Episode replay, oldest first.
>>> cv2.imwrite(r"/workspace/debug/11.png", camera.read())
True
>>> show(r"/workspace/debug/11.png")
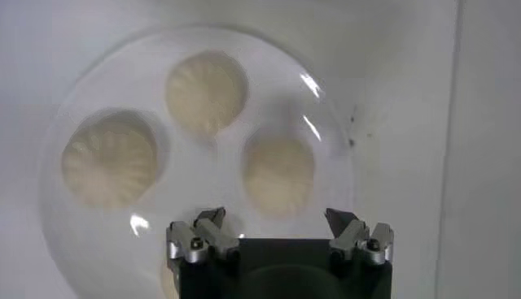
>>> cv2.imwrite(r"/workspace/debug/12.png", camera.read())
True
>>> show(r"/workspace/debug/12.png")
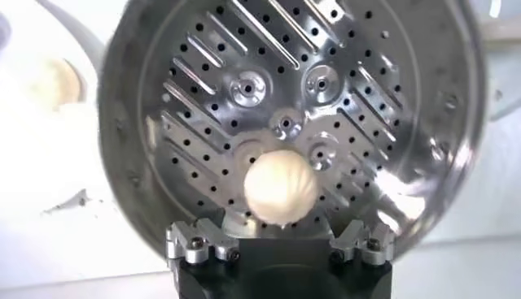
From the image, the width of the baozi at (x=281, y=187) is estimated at 3 inches.
